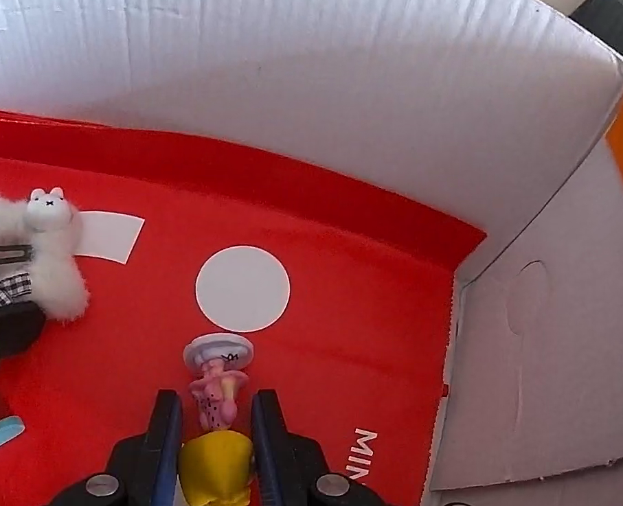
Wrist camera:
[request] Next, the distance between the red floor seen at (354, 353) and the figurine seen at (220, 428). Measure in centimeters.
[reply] 5.3
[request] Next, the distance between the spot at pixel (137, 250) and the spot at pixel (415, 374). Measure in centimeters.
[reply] 10.7
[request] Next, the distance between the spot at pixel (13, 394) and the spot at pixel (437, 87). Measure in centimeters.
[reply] 15.9
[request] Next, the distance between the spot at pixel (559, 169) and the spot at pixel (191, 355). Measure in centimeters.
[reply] 12.4
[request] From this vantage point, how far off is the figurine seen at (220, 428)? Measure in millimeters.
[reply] 104
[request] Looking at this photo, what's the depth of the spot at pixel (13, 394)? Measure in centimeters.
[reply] 10.6
